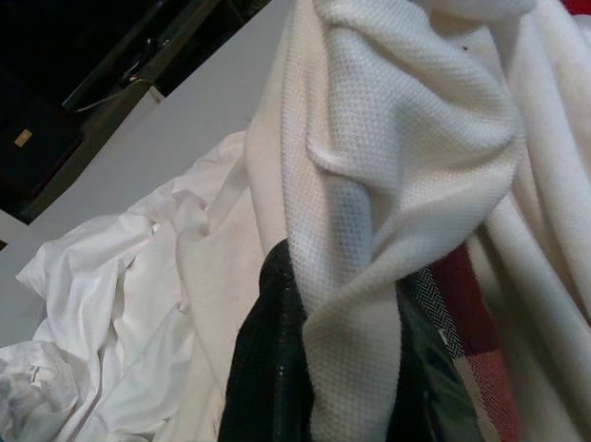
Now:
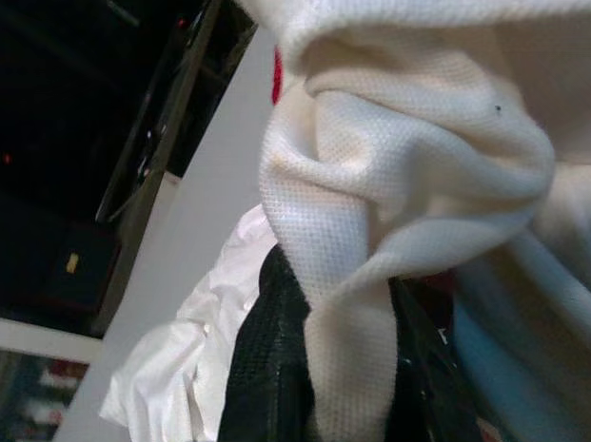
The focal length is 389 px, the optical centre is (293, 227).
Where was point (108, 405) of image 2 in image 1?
[29, 270]
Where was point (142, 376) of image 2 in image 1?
[76, 249]
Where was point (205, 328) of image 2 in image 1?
[154, 227]
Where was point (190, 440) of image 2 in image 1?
[108, 318]
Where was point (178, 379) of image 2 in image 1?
[112, 264]
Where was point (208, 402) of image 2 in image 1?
[137, 293]
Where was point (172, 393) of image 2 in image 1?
[102, 276]
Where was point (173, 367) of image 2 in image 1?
[111, 252]
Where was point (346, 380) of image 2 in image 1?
moved
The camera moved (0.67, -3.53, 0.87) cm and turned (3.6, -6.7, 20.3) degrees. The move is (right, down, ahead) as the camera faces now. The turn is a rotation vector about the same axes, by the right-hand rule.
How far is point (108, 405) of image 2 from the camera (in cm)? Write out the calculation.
Match in image 1: (29, 270)
Lens distortion: small
With the camera's turn undone = (29, 270) rotated by (-3.6, 6.7, -20.3) degrees = (120, 368)
Disparity in y = 368 - 405 = -37 px
Pixels from centre = 368 - 227 = 141 px
Depth = (focal length · move down - pixels from centre · move ahead) / disparity = (389 · (-3.53) - 141 · 0.87) / (-37) = (-1373.17 - 122.67) / (-37) = -1495.84 / (-37) = 40.4 cm
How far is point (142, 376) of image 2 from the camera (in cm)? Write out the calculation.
Match in image 1: (76, 249)
Lens distortion: small
With the camera's turn undone = (76, 249) rotated by (-3.6, 6.7, -20.3) degrees = (153, 335)
Disparity in y = 335 - 376 = -41 px
Pixels from centre = 335 - 227 = 108 px
Depth = (focal length · move down - pixels from centre · move ahead) / disparity = (389 · (-3.53) - 108 · 0.87) / (-41) = (-1373.17 - 93.96) / (-41) = -1467.13 / (-41) = 35.8 cm
